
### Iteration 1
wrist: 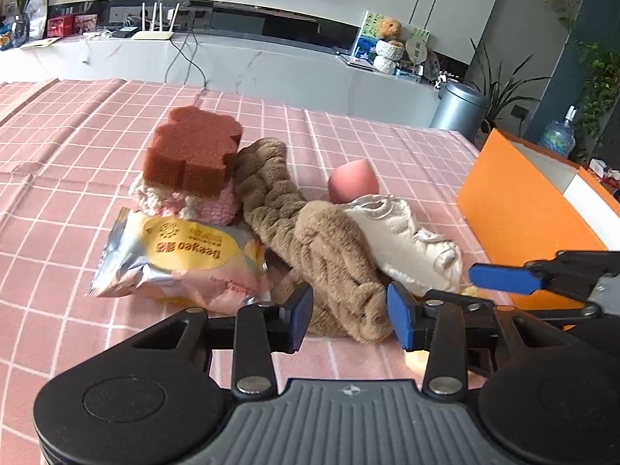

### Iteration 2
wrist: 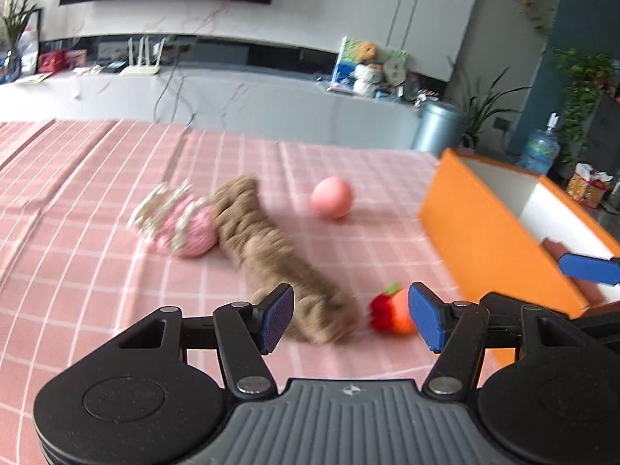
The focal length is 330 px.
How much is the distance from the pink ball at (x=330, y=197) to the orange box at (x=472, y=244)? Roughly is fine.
7 inches.
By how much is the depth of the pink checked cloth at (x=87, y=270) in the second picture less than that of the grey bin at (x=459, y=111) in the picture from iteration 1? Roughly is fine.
47 inches.
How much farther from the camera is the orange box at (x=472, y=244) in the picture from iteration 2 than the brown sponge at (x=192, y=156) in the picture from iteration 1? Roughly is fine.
5 inches.
